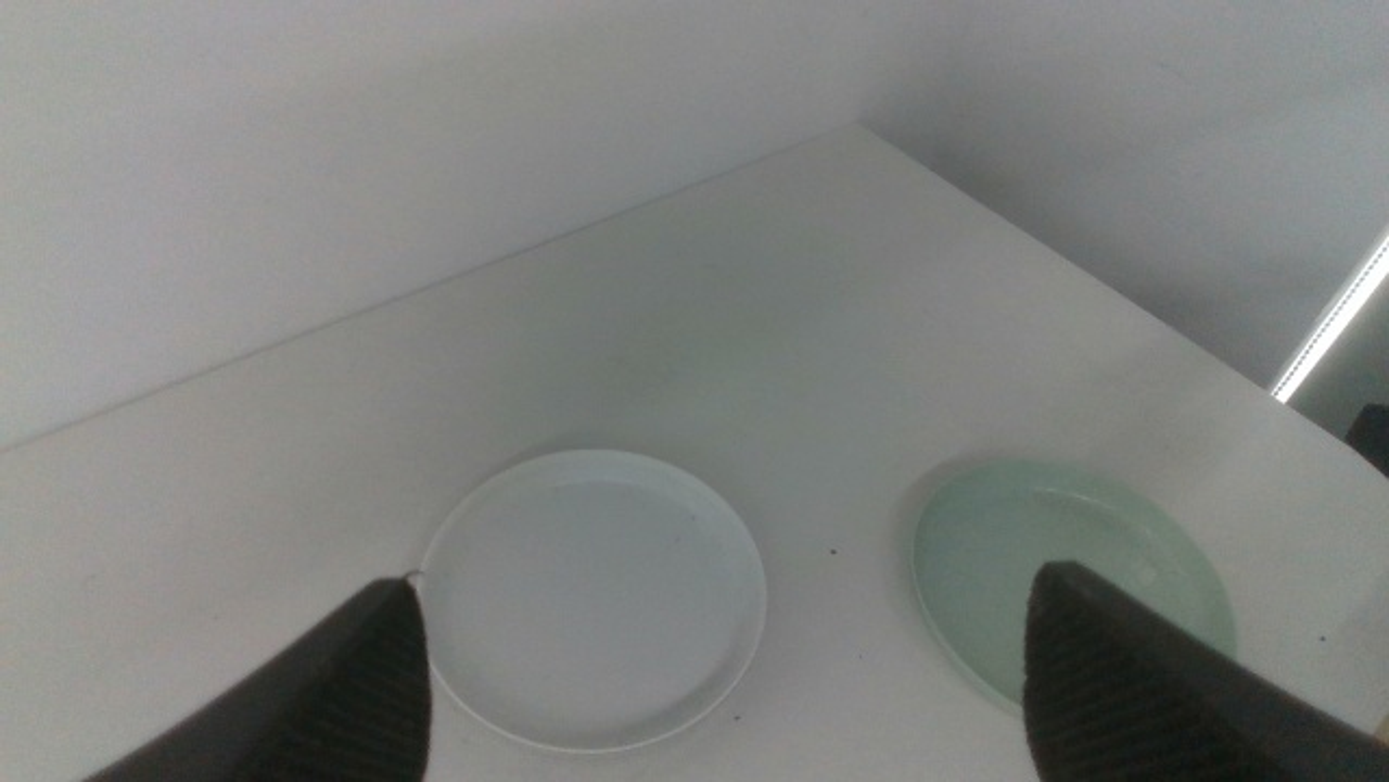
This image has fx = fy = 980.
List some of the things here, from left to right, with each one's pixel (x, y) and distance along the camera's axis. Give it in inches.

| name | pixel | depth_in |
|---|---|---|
| white plate | [574, 600] | 21.8 |
| light green plate | [979, 544] | 23.6 |

